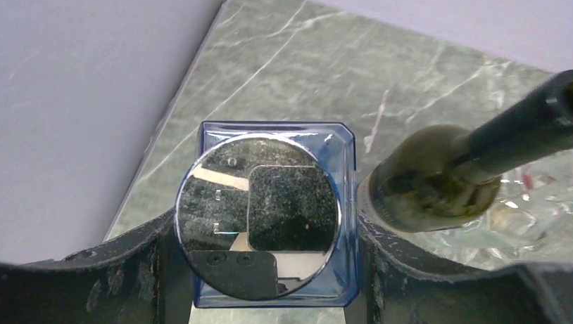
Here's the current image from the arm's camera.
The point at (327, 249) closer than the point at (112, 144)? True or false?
true
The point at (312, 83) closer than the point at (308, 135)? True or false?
false
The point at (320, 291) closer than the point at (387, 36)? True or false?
true
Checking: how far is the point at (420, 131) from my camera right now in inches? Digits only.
8.6
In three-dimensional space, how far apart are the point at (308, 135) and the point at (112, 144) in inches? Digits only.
13.4
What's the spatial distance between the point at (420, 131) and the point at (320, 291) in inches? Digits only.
6.2
